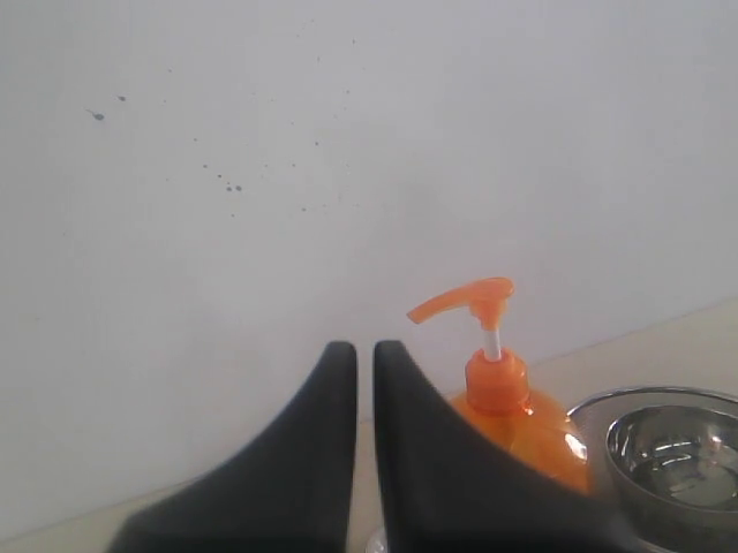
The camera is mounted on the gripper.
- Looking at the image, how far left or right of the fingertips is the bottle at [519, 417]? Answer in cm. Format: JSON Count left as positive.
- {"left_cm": -9.0}
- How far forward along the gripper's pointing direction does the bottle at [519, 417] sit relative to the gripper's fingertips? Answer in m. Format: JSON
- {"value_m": 0.186}
